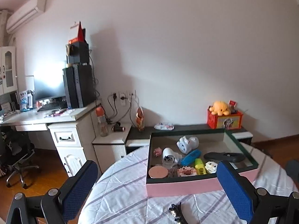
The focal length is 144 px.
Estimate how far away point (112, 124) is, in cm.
142.7
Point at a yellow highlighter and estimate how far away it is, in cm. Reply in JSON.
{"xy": [199, 166], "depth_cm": 36.3}
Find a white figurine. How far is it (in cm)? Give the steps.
Location: (187, 144)
Edges: (178, 148), (197, 138)
Span in the image = √((197 - 178)² + (148 - 138)²) = 21 px
True span ≈ 7.0 cm
Depth = focal length · true span / span in the image = 144 · 7.0 / 21 = 48.0 cm
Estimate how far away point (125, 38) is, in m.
1.220
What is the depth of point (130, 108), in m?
1.429
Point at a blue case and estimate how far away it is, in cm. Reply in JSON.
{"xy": [190, 157], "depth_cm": 38.7}
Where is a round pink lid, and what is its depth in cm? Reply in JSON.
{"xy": [157, 172], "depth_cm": 30.6}
